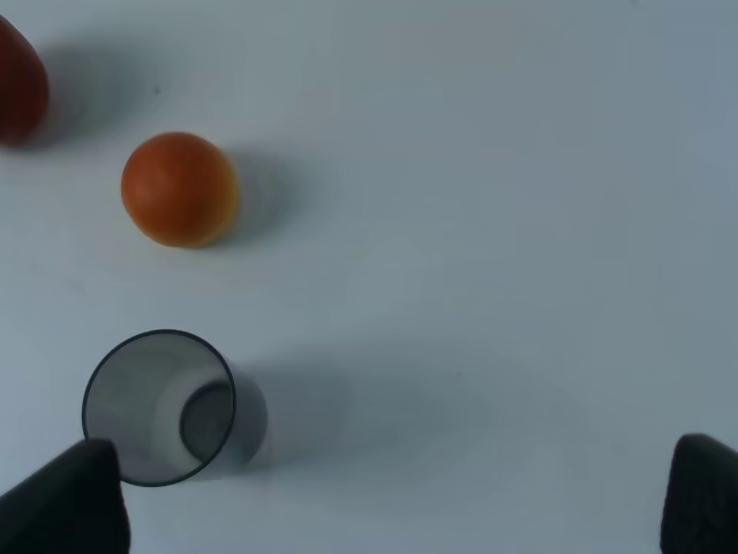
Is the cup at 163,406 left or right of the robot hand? left
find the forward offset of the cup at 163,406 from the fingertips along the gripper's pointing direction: 22.9 centimetres
